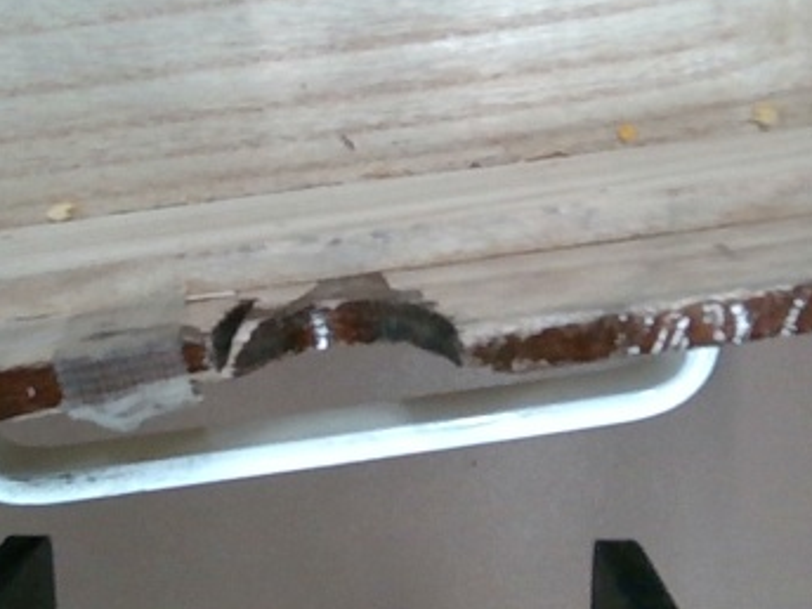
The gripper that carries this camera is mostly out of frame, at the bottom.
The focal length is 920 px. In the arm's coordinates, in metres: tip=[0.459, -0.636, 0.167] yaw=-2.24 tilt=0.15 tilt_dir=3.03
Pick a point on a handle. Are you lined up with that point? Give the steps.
Handle: at (326, 435)
Where the gripper would land: (317, 445)
Offset right in the image ≈ 0.002 m
Offset up in the image ≈ 0.014 m
Image right, in the arm's axes = (cos(yaw), sin(yaw)) = (cos(-2.24), sin(-2.24)) = (-0.620, -0.784)
Image up, in the arm's axes = (-sin(yaw), cos(yaw)) = (0.784, -0.620)
Move = offset right · image right + offset up · image up = 0.002 · (-0.620, -0.784) + 0.014 · (0.784, -0.620) = (0.010, -0.010) m
New position = tip + move = (0.459, -0.636) + (0.010, -0.010) = (0.469, -0.646) m
Length of the move = √(0.010² + (-0.010)²) = 0.014 m
Lined up (within 0.02 m)? 0.014 < 0.02, so yes
